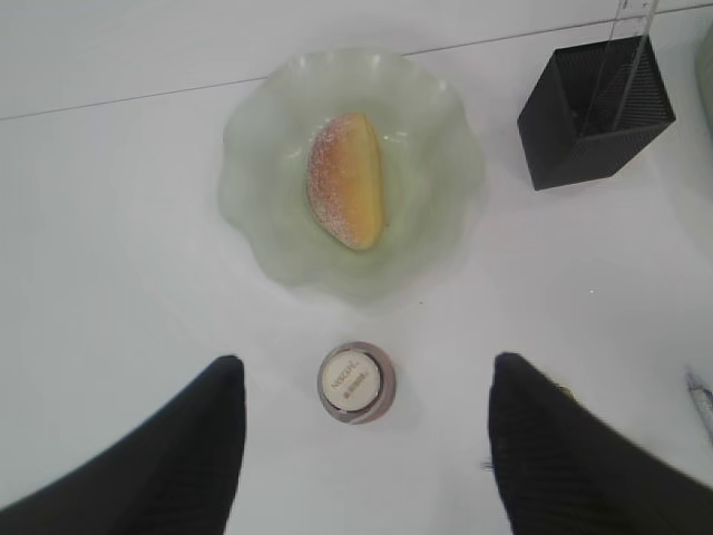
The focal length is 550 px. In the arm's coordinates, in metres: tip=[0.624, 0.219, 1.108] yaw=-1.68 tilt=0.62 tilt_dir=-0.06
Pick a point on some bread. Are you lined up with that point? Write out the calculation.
Bread: at (345, 195)
Where the gripper would land if lowered straight down: (373, 391)
Error right in the picture ≈ -0.023 m
Error up in the picture ≈ 0.150 m
Picture right, in the arm's axes = (cos(yaw), sin(yaw)) = (cos(-1.68), sin(-1.68)) = (-0.109, -0.994)
Picture up, in the arm's axes = (-sin(yaw), cos(yaw)) = (0.994, -0.109)
Move = error right × picture right + error up × picture up = -0.023 × (-0.109, -0.994) + 0.150 × (0.994, -0.109) = (0.152, 0.007) m
Goal = tip + move = (0.624, 0.219) + (0.152, 0.007) = (0.776, 0.226) m
Length of the move = √(0.152² + 0.007²) = 0.152 m
Lined up (within 0.02 m)? 0.152 ≥ 0.02, so no
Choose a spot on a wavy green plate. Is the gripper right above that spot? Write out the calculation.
Wavy green plate: at (431, 158)
Where the gripper would land if lowered straight down: (373, 391)
Error right in the picture ≈ 0.051 m
Error up in the picture ≈ 0.200 m
Picture right, in the arm's axes = (cos(yaw), sin(yaw)) = (cos(-1.68), sin(-1.68)) = (-0.109, -0.994)
Picture up, in the arm's axes = (-sin(yaw), cos(yaw)) = (0.994, -0.109)
Move = error right × picture right + error up × picture up = 0.051 × (-0.109, -0.994) + 0.200 × (0.994, -0.109) = (0.193, -0.072) m
Goal = tip + move = (0.624, 0.219) + (0.193, -0.072) = (0.817, 0.147) m
Length of the move = √(0.193² + (-0.072)²) = 0.206 m
Lined up (within 0.02 m)? 0.206 ≥ 0.02, so no
